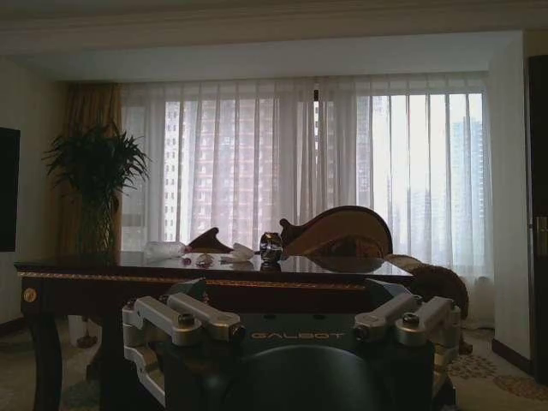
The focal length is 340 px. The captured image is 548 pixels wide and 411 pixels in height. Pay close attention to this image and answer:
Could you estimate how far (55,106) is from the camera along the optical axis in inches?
126.79

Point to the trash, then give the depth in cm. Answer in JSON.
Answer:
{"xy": [239, 252], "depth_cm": 113.0}

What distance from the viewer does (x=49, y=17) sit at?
8.287ft

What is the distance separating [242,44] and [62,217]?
241.0cm

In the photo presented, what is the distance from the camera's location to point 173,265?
1.017m

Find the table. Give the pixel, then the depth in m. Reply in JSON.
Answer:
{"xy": [128, 275], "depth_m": 0.966}

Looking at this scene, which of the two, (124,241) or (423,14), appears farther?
(124,241)

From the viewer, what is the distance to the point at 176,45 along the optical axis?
247.3 centimetres

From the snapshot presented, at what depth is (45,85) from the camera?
309.7cm

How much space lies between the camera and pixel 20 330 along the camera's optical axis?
111.73 inches

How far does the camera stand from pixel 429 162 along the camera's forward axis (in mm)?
3126

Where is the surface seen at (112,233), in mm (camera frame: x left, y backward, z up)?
(1386, -2930, -222)

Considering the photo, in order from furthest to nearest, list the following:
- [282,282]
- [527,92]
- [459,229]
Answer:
[459,229]
[527,92]
[282,282]

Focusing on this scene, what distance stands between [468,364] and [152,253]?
7.512 feet

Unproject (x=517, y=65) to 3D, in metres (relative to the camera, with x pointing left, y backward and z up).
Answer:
(-1.675, -2.252, 0.968)

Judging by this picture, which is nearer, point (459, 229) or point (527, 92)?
point (527, 92)

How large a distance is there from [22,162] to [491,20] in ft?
12.418

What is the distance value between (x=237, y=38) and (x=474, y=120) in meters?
2.300

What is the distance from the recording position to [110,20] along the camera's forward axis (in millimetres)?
2498
